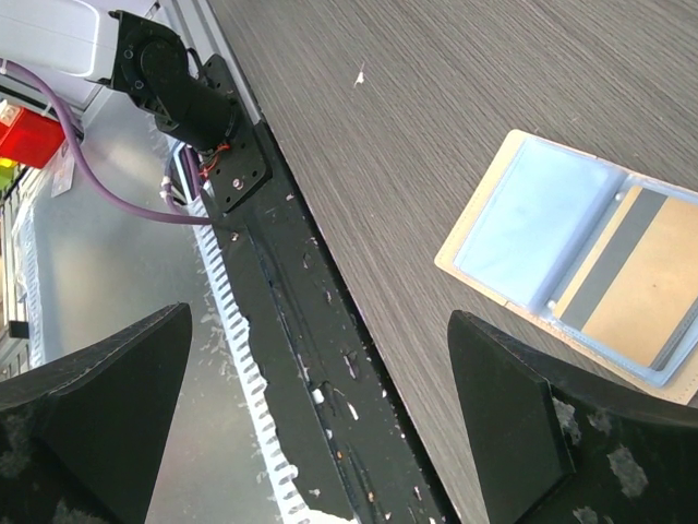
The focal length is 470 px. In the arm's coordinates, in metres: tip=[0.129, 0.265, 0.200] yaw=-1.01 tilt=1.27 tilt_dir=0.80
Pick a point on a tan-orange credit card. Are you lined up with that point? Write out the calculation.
Tan-orange credit card: at (660, 251)
Where the gripper would land if lowered vertically: (498, 364)
Gap right in the image: about 0.094 m
Gap up in the image: about 0.053 m
Image right, in the arm's axes = (cos(yaw), sin(yaw)) = (cos(-1.01), sin(-1.01)) = (0.532, -0.847)
Image up, in the arm's axes = (-sin(yaw), cos(yaw)) = (0.847, 0.532)
Move = gap right * image right + gap up * image up = 0.094 * (0.532, -0.847) + 0.053 * (0.847, 0.532) = (0.095, -0.051) m
Goal = tip + move = (0.129, 0.265) + (0.095, -0.051) = (0.224, 0.214) m
Length of the move = sqrt(0.095^2 + (-0.051)^2) = 0.108 m
Lined up (within 0.02 m)? 0.108 >= 0.02, so no
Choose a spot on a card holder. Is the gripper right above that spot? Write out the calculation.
Card holder: at (632, 262)
Where the gripper would land if lowered vertically: (498, 364)
Gap right in the image: about 0.080 m
Gap up in the image: about 0.050 m
Image right, in the arm's axes = (cos(yaw), sin(yaw)) = (cos(-1.01), sin(-1.01)) = (0.532, -0.847)
Image up, in the arm's axes = (-sin(yaw), cos(yaw)) = (0.847, 0.532)
Move = gap right * image right + gap up * image up = 0.080 * (0.532, -0.847) + 0.050 * (0.847, 0.532) = (0.085, -0.041) m
Goal = tip + move = (0.129, 0.265) + (0.085, -0.041) = (0.214, 0.224) m
Length of the move = sqrt(0.085^2 + (-0.041)^2) = 0.094 m
Lined up (within 0.02 m)? 0.094 >= 0.02, so no
